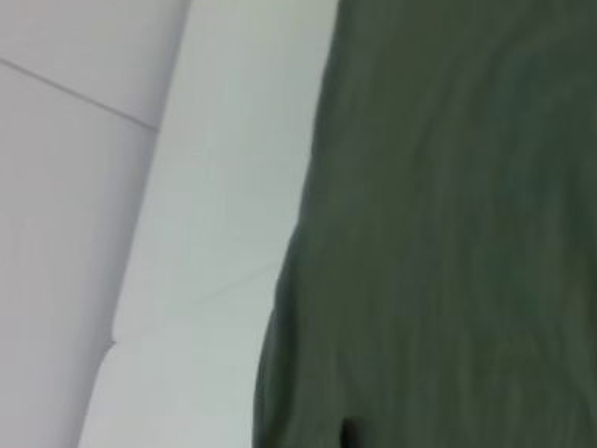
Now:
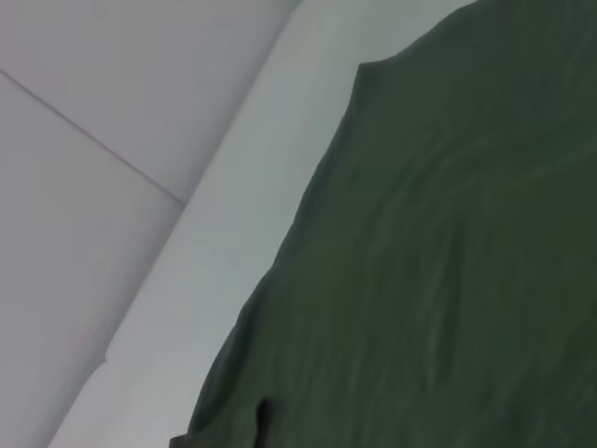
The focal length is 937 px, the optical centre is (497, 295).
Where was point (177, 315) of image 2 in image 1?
[188, 284]
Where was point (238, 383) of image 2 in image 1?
[298, 392]
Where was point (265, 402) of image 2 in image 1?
[347, 426]
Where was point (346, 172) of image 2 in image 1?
[361, 82]
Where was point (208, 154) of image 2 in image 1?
[166, 63]
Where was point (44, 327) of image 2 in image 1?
[33, 318]
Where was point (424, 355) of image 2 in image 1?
[571, 368]
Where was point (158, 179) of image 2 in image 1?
[116, 107]
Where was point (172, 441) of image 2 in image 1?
out of view
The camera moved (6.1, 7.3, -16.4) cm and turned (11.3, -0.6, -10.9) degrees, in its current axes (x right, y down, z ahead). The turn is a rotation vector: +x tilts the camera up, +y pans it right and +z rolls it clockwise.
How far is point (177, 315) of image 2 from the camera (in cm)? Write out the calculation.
Same point in image 1: (188, 284)
Lens distortion: small
With the camera's turn undone = (188, 284) rotated by (-11.3, 0.6, 10.9) degrees = (186, 411)
Shift in y = 411 - 315 = 96 px
Pixels from centre = 411 - 295 = 116 px
Depth = (focal length · move down - pixels from centre · move ahead) / shift = (937 · 7.3 - 116 · (-16.4)) / 96 = (6840.1 - (-1902.4)) / 96 = 8742.5 / 96 = 91.1 cm
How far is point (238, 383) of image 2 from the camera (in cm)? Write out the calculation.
Same point in image 1: (298, 392)
Lens distortion: small
With the camera's turn undone = (298, 392) rotated by (-11.3, 0.6, 10.9) degrees = (268, 543)
Shift in y = 543 - 383 = 160 px
Pixels from centre = 543 - 295 = 248 px
Depth = (focal length · move down - pixels from centre · move ahead) / shift = (937 · 7.3 - 248 · (-16.4)) / 160 = (6840.1 - (-4067.2)) / 160 = 10907.3 / 160 = 68.2 cm
